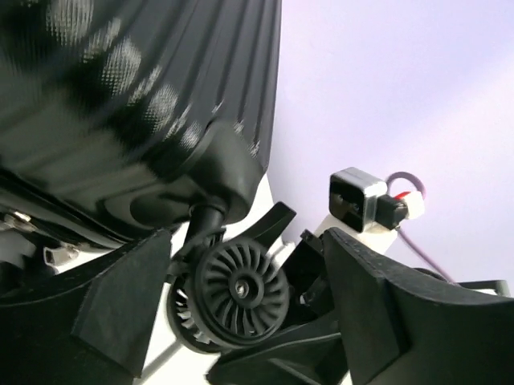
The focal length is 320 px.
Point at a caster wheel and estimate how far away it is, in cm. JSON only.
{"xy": [238, 302], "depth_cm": 18.1}
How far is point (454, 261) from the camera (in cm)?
64.2
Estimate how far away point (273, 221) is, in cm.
27.7
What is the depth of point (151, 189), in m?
0.18
